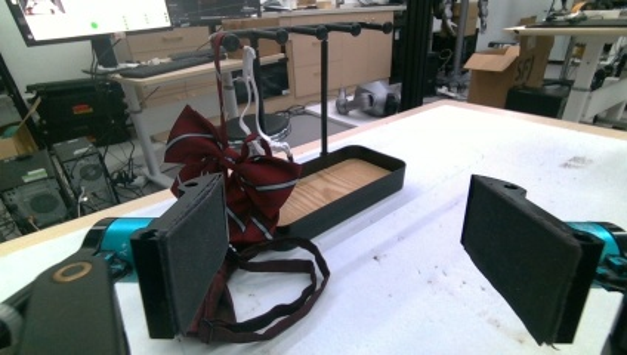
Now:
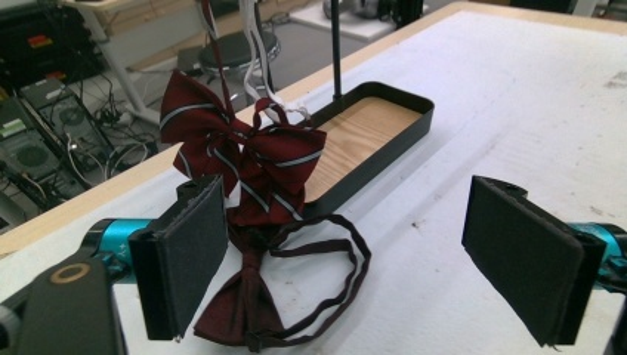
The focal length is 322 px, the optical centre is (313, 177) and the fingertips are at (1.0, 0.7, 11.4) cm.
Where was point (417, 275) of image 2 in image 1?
[371, 298]
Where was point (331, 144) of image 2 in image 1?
[313, 190]
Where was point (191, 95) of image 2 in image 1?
[195, 125]
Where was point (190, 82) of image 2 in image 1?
[196, 115]
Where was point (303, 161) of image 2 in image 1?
[280, 188]
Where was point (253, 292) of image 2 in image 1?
[215, 293]
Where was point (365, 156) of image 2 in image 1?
[339, 197]
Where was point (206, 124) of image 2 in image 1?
[203, 149]
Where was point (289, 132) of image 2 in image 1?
[270, 162]
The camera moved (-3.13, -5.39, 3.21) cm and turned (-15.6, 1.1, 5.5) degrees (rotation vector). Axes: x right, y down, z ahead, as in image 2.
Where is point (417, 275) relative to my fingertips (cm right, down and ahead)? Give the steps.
Match in image 1: (371, 298)
Lens distortion: small
With the camera's turn undone = (371, 298) rotated by (15.6, -1.1, -5.5) degrees = (368, 200)
Disparity in y = 200 - 275 = -75 px
Pixels from centre = 200 - 177 = 23 px
Depth = (focal length * move down - pixels from centre * move ahead) / disparity = (322 * (-5.39) - 23 * 3.21) / (-75) = (-1735.58 - 73.83) / (-75) = -1809.41 / (-75) = 24.1 cm
Right of the camera = (x - centre x) * depth / focal length = (417 - 313) * 24.1 / 322 = 7.8 cm
Down from the camera = (y - centre y) * depth / focal length = (275 - 177) * 24.1 / 322 = 7.3 cm
Offset = (right, down, depth) - fingertips = (7.8, 7.3, 24.1) - (1.0, 0.7, 11.4) = (6.8, 6.6, 12.7) cm
Would closing now pinch that exact spot? no
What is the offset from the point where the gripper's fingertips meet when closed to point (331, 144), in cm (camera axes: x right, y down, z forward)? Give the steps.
Match in image 1: (313, 190)
Lens distortion: small
With the camera's turn undone = (313, 190) rotated by (15.6, -1.1, -5.5) degrees = (304, 101)
Disparity in y = 101 - 144 = -43 px
Pixels from centre = 101 - 177 = -76 px
Depth = (focal length * move down - pixels from centre * move ahead) / disparity = (322 * (-5.39) - (-76) * 3.21) / (-43) = (-1735.58 - (-243.96)) / (-43) = -1491.62 / (-43) = 34.7 cm
Right of the camera = (x - centre x) * depth / focal length = (331 - 313) * 34.7 / 322 = 1.9 cm
Down from the camera = (y - centre y) * depth / focal length = (144 - 177) * 34.7 / 322 = -3.6 cm
Offset = (right, down, depth) - fingertips = (1.9, -3.6, 34.7) - (1.0, 0.7, 11.4) = (0.9, -4.3, 23.3) cm
Would closing now pinch that exact spot? no
